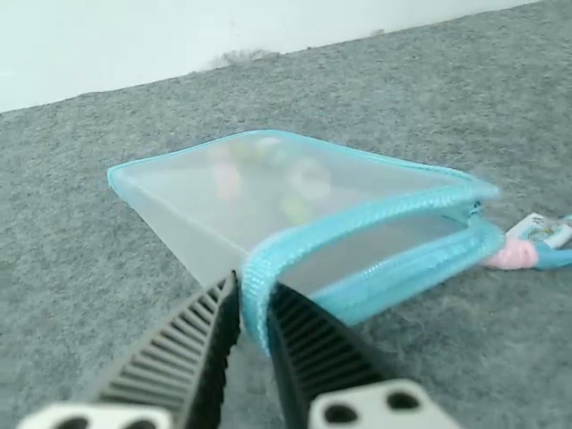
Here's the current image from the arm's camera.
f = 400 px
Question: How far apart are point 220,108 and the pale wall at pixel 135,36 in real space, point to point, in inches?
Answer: 4.5 in

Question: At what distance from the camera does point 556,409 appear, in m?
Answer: 0.171 m

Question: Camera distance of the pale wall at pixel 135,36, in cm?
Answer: 39.1 cm

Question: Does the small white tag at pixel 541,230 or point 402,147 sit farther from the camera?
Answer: point 402,147

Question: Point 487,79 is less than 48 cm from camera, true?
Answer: yes

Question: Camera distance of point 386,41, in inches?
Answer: 17.0 in

